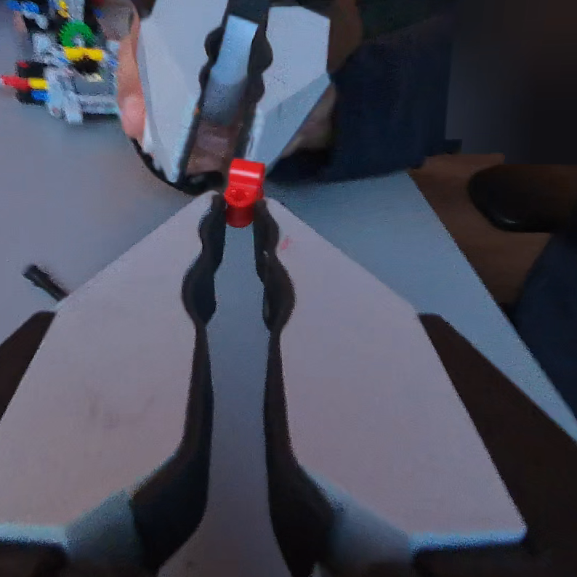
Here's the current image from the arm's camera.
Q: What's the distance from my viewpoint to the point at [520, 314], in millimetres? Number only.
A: 388
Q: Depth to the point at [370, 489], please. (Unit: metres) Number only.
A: 0.071
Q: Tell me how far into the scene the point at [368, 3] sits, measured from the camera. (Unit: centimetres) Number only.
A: 115.6
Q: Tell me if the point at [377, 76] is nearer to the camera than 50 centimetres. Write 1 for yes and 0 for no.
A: 1
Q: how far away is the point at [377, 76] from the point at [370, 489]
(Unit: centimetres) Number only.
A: 34.5
